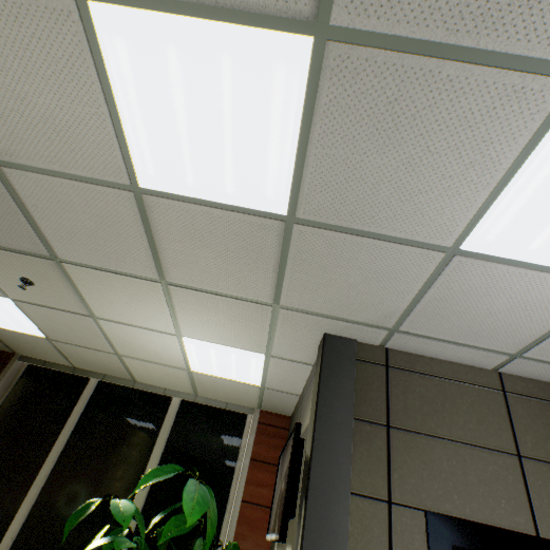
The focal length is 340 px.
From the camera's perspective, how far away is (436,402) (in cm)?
281

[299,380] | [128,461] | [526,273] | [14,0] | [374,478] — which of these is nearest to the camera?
[14,0]

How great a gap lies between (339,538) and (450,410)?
4.32 feet

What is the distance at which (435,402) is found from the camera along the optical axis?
111 inches

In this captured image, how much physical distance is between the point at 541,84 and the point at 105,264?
3027mm

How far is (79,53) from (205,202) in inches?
37.0

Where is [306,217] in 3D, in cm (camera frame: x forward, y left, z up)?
(206, -19, 35)

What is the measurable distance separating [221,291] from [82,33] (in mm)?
1900

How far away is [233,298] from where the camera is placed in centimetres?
293

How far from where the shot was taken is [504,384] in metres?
2.96

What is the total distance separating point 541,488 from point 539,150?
8.02ft

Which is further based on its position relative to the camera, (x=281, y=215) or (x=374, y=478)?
(x=374, y=478)

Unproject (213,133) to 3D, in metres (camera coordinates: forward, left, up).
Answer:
(1.74, 0.32, 0.73)

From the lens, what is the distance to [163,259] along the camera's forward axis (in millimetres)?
2673

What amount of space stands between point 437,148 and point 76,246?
2697 millimetres

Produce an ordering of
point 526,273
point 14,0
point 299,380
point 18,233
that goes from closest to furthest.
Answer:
point 14,0
point 526,273
point 18,233
point 299,380

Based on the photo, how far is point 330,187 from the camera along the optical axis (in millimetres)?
1857

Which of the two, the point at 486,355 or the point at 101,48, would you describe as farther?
the point at 486,355

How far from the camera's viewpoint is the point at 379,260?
223 cm

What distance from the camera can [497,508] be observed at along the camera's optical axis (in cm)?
239

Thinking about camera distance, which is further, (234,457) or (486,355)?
(234,457)

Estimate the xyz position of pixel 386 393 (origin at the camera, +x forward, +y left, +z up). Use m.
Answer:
(2.82, -0.93, -0.98)

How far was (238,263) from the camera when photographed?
8.32 ft
